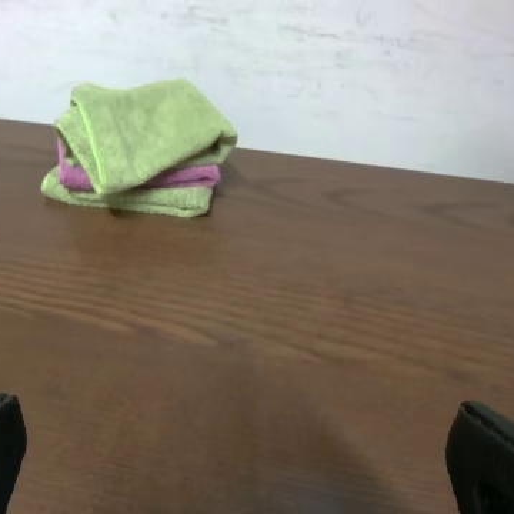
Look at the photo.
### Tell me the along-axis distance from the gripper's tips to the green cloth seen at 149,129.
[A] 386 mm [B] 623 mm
A

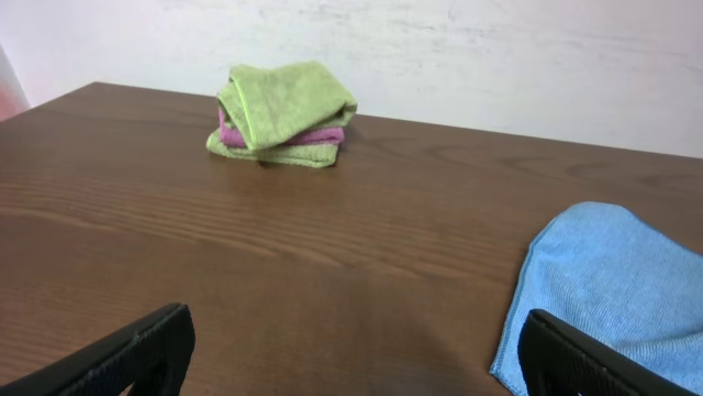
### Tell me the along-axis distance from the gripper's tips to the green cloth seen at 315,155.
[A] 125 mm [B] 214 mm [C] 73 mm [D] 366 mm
D

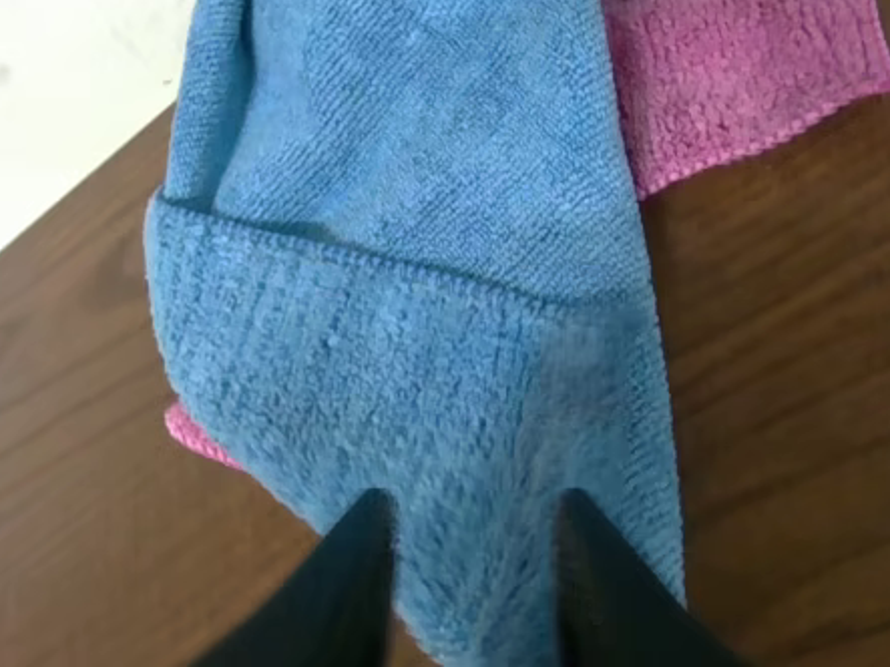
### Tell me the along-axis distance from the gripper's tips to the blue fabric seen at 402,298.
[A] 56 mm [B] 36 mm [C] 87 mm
A

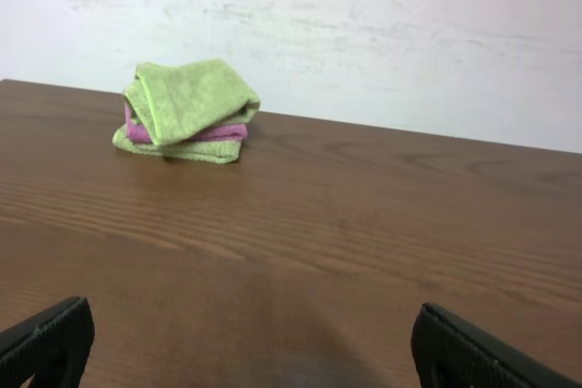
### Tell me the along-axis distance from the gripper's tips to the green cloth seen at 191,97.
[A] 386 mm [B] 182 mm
A

